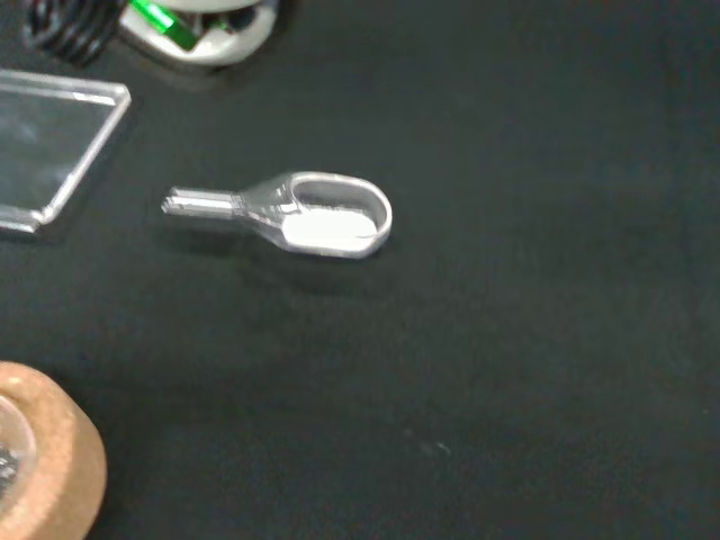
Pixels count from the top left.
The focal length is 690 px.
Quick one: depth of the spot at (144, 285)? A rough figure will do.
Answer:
The spot at (144, 285) sits 31 centimeters from the camera.
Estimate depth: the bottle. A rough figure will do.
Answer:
I can't find the bottle in this picture.
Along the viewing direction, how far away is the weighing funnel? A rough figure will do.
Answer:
From the viewpoint of this photo, the weighing funnel is 31 centimeters away.
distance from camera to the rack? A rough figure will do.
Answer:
I don't see a rack.
